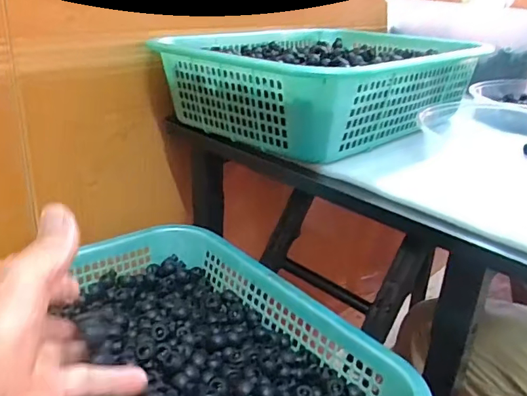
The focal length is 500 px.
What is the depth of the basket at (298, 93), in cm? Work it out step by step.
Opposite edges: (148, 48), (493, 48)
Real span ≈ 43.5 cm
Apparent span = 493 − 148 = 345 px
Depth = focal length × real span ÷ apparent span = 500 × 43.5 ÷ 345 = 63.0 cm
